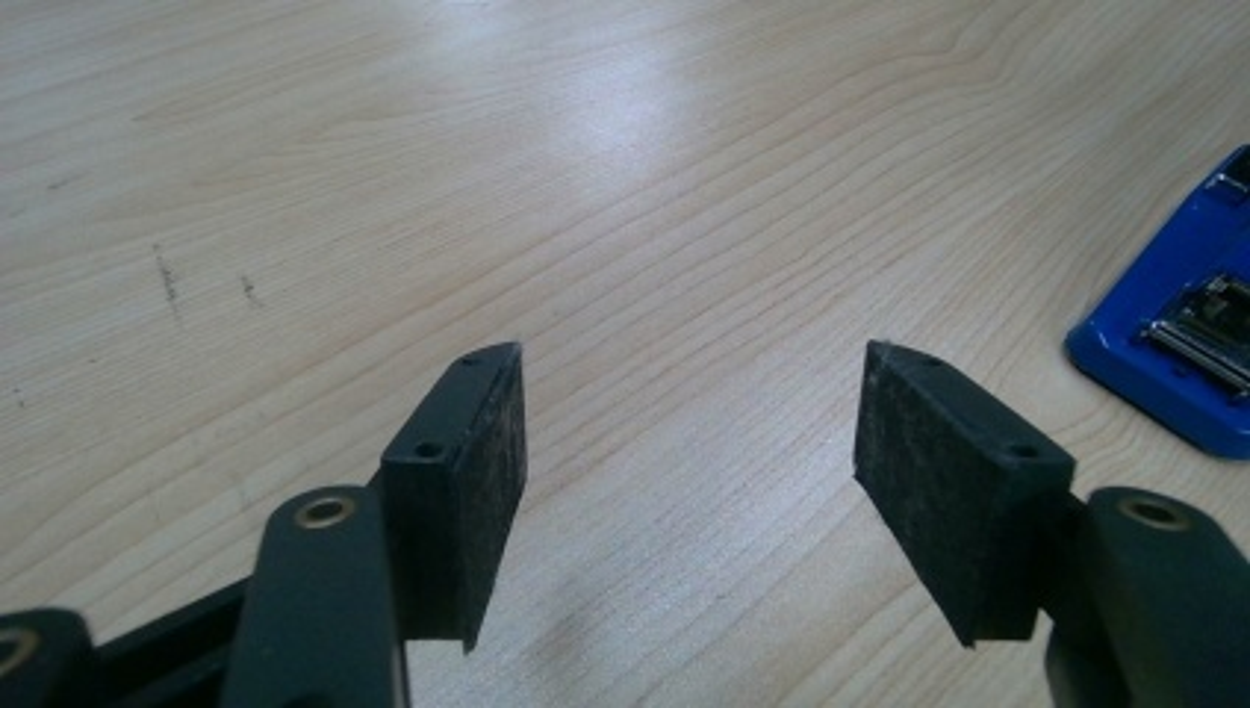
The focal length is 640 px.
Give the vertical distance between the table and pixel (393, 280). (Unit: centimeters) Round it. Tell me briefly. Relative to the table, the height of pixel (393, 280) is 0 cm.
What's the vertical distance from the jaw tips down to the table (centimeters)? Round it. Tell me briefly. The tool tip's height over the table is 5 cm.
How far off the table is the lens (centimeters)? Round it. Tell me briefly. The lens's height over the table is 15 cm.
